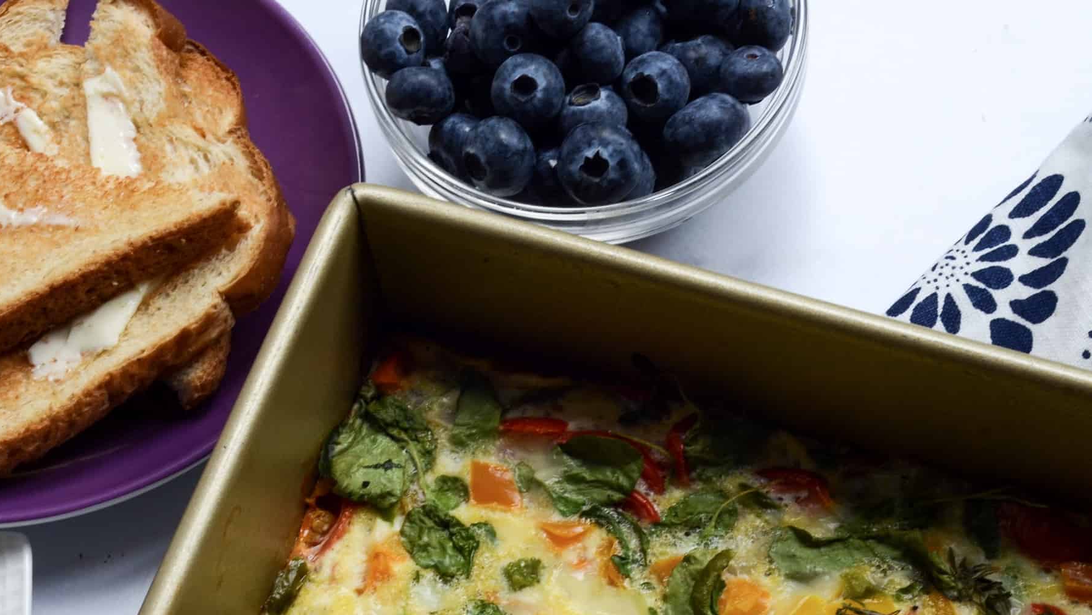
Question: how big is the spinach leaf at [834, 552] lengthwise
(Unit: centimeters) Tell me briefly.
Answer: It's about 2.9 cm long.

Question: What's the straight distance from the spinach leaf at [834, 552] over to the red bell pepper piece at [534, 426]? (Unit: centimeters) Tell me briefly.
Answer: About 6.4 cm, straight-line.

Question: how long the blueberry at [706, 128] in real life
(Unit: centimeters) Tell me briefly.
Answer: About 1.7 cm, I think.

